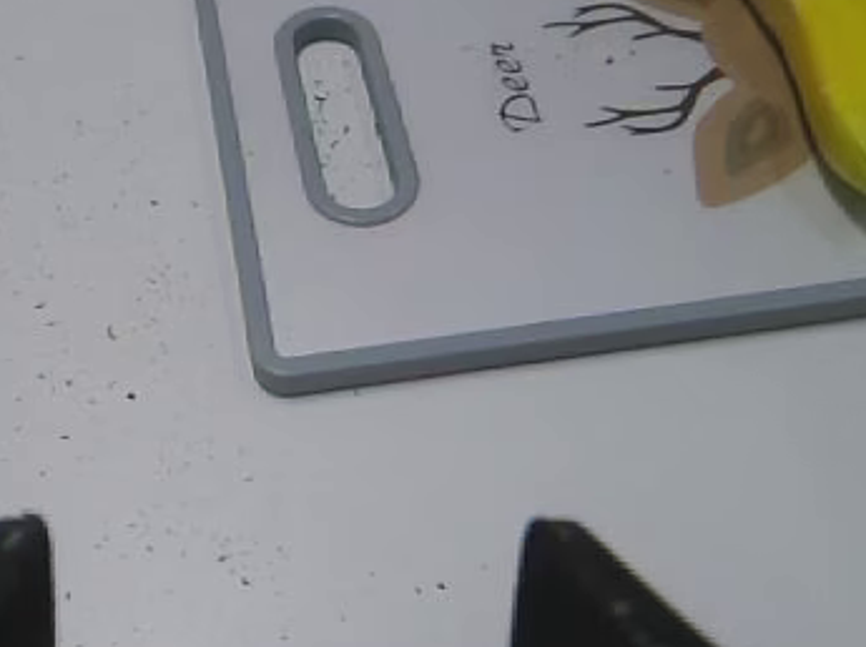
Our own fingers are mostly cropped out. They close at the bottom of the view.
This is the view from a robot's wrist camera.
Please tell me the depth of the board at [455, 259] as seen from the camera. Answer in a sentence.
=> Seen from the camera, the board at [455, 259] lies at a depth of 16.1 inches.
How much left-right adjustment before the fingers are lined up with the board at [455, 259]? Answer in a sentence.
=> Lining my fingers up with the board at [455, 259] takes a sideways move of 2.4 inches to the right.
